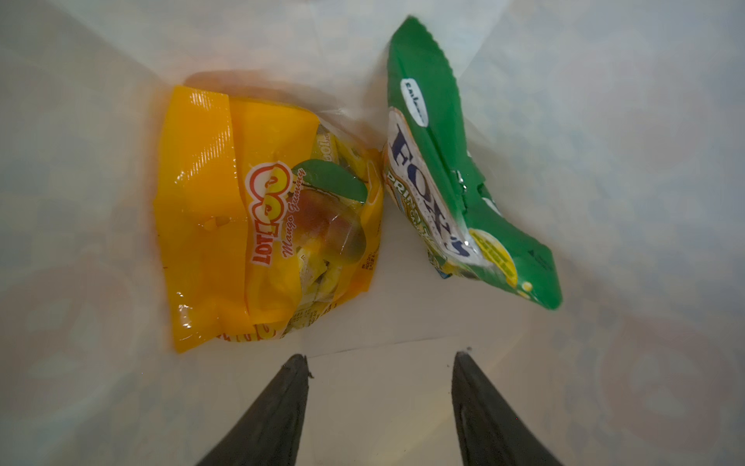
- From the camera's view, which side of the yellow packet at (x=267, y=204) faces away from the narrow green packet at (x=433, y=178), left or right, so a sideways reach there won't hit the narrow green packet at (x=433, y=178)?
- left
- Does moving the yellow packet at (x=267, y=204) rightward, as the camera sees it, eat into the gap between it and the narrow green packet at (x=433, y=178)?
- yes
